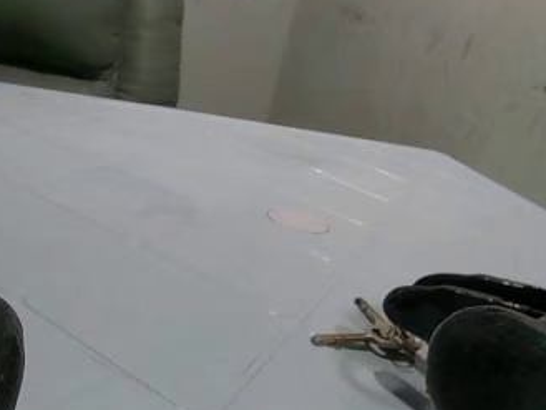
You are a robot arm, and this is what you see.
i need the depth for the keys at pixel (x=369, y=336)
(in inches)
~14.3 in
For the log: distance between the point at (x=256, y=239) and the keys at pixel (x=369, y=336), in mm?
~140 mm
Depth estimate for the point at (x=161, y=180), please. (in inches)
~22.4 in
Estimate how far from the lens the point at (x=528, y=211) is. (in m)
~0.781 m
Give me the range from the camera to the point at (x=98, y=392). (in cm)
~25.6 cm
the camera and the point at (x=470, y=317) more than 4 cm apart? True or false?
true
